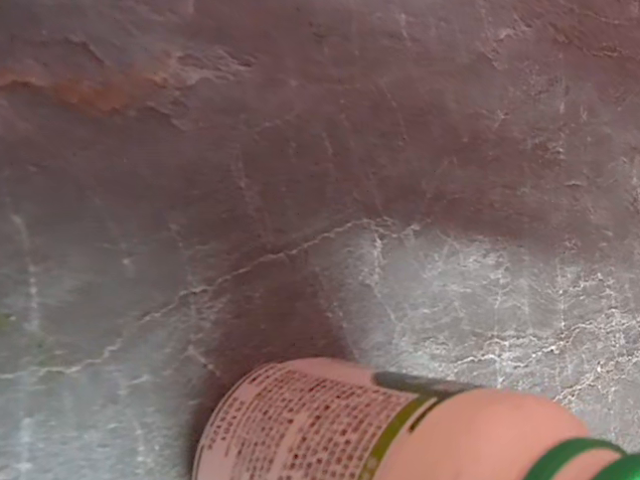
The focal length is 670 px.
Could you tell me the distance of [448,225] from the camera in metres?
0.209

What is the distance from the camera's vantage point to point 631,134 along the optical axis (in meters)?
0.252

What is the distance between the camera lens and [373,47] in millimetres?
198

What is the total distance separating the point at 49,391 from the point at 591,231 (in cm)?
17.5

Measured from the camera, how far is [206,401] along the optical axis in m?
0.175

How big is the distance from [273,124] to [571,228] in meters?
0.116

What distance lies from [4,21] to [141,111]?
2.8 cm

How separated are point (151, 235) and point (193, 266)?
0.036 ft

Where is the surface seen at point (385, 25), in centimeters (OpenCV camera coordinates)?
(2.0, -5.8, 20.0)

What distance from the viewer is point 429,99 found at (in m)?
0.206

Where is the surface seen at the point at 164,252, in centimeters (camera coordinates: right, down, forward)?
(-3.2, 0.3, 17.2)

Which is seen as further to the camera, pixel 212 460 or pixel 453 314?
pixel 453 314

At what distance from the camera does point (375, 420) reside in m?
0.128

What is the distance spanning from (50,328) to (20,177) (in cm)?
2.9

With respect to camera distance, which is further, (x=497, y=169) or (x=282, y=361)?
(x=497, y=169)

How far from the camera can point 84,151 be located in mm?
166

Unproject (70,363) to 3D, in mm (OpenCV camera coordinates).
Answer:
(-48, 24, 163)

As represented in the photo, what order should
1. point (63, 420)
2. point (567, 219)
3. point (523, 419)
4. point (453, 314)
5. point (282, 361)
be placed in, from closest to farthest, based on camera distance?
point (523, 419)
point (63, 420)
point (282, 361)
point (453, 314)
point (567, 219)

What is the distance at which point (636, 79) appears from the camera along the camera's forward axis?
0.254 m

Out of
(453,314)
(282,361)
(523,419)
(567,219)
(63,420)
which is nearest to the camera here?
(523,419)

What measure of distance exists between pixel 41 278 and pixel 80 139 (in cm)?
2.8

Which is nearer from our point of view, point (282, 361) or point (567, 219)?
point (282, 361)

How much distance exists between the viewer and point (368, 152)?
0.643 feet
